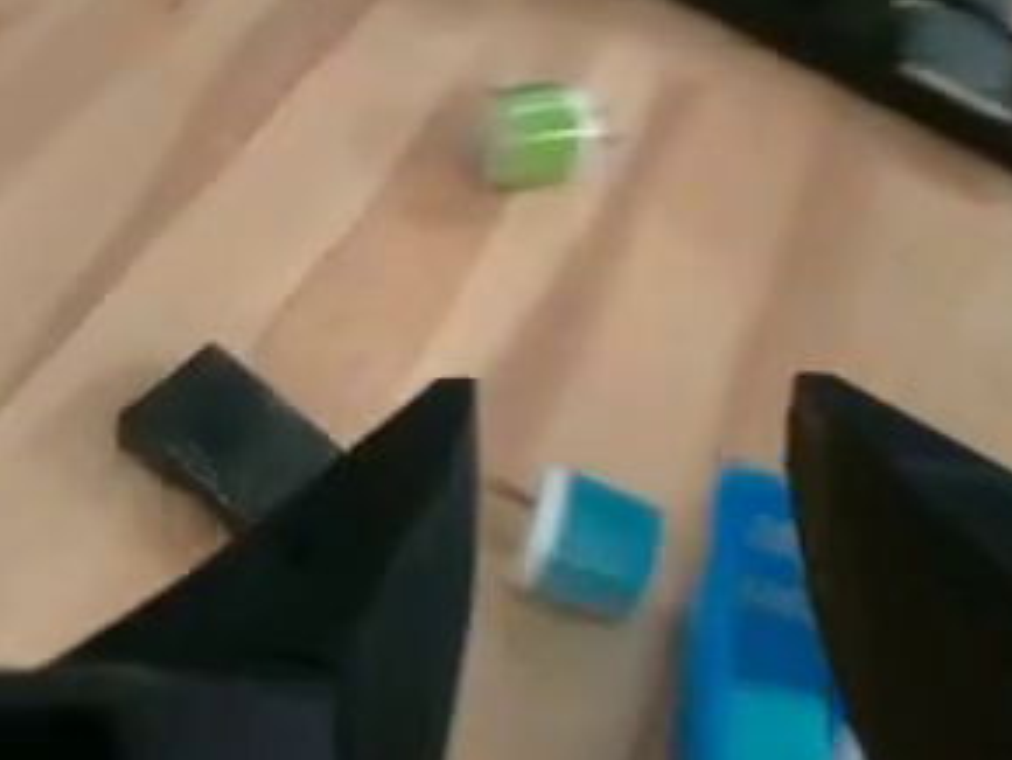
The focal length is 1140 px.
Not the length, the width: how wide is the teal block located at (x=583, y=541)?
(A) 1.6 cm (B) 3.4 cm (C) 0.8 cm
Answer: (B) 3.4 cm
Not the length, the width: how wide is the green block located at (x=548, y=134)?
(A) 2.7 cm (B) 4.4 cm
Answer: (B) 4.4 cm
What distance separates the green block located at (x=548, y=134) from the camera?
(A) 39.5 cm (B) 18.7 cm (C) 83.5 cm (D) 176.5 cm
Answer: (A) 39.5 cm
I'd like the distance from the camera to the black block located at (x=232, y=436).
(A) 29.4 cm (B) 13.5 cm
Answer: (A) 29.4 cm
